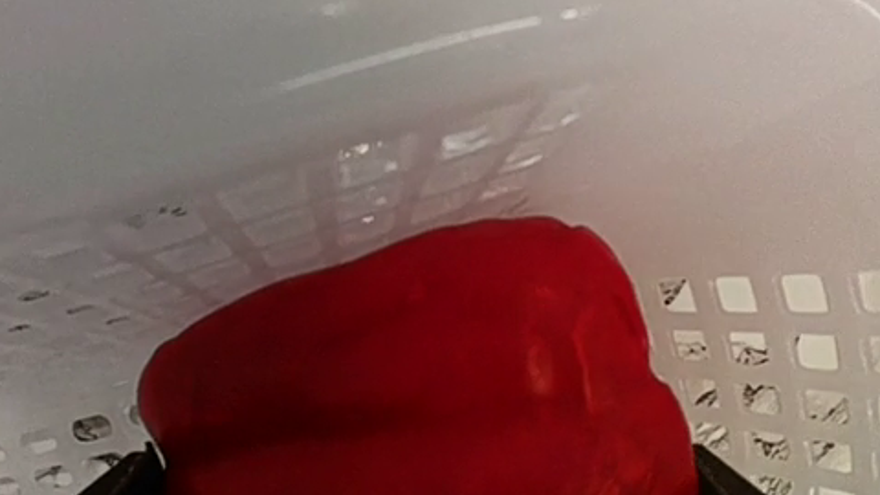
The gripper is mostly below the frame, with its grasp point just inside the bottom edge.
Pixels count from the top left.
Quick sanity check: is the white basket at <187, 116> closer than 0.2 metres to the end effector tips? Yes.
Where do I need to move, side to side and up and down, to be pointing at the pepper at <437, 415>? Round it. I'd say 0.00 metres right and 0.03 metres up.
